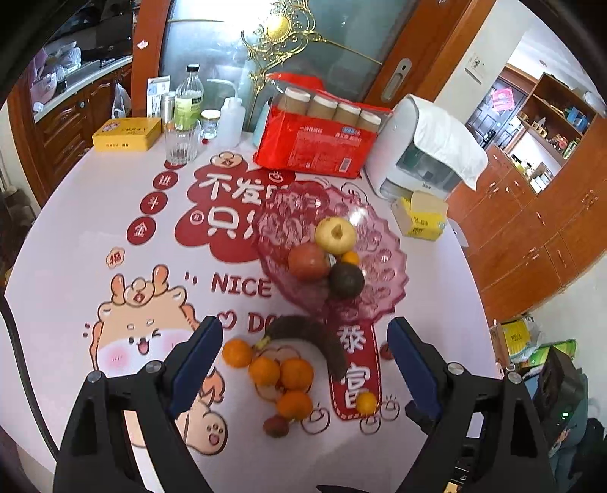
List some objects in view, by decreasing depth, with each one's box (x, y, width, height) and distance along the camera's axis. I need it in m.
yellow cardboard box: [391, 191, 57, 50]; 0.535 m
white plastic pump bottle: [216, 97, 30, 51]; 0.461 m
red plastic package: [253, 73, 139, 105]; 0.460 m
clear drinking glass: [164, 121, 37, 43]; 0.426 m
pink glass fruit plate: [253, 181, 156, 144]; 0.412 m
orange fruit: [340, 251, 20, 15]; 0.407 m
pale yellow round fruit: [315, 217, 42, 39]; 0.394 m
yellow cardboard box: [93, 118, 68, 33]; 0.383 m
small dark red fruit: [379, 342, 15, 18]; 0.356 m
dark green avocado: [329, 262, 36, 38]; 0.341 m
dark brown banana: [255, 315, 93, 65]; 0.313 m
orange fruit: [356, 391, 22, 25]; 0.276 m
orange fruit: [280, 358, 34, 33]; 0.267 m
orange fruit: [222, 338, 31, 30]; 0.260 m
orange fruit: [248, 356, 32, 30]; 0.256 m
orange fruit: [276, 390, 37, 31]; 0.241 m
small dark red fruit: [263, 414, 26, 24]; 0.227 m

